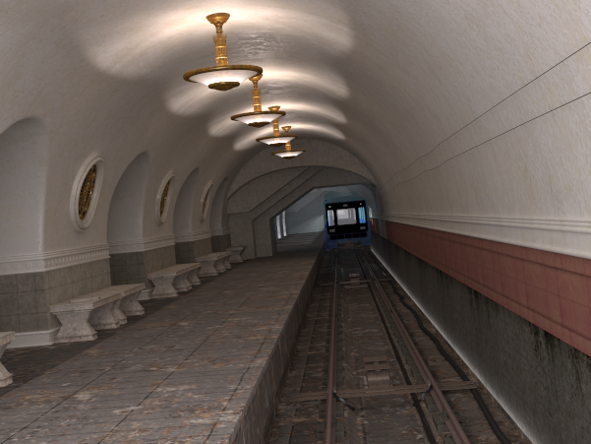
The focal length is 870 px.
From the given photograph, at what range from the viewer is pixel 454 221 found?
12.0m

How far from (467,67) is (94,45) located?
462 centimetres

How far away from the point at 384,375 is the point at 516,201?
17.2 feet

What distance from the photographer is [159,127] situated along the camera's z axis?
15884mm

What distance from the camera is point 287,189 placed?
31.7m

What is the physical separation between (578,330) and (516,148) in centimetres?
170

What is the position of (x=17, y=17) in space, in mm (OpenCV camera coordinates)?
(-2606, -1912, 7963)

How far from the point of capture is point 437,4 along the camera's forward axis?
6.94 m

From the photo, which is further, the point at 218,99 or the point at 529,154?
the point at 218,99

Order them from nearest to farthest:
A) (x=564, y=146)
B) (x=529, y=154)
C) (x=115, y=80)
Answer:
1. (x=564, y=146)
2. (x=529, y=154)
3. (x=115, y=80)

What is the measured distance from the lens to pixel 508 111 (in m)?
7.05

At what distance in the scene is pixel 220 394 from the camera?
734 cm

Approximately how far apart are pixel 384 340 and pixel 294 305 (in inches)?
138

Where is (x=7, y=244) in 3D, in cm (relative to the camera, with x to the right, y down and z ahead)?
(-389, 31, 1167)

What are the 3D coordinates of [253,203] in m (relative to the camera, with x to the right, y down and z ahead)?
(-1.51, -0.67, 31.02)

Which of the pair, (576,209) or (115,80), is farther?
(115,80)

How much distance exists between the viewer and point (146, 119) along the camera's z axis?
14.7 meters

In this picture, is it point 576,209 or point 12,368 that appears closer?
point 576,209

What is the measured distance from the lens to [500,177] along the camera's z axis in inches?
329

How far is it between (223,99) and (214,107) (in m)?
0.43

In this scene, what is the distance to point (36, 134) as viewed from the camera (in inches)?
426

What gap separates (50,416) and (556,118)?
176 inches

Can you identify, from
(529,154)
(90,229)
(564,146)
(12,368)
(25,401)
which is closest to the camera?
(564,146)
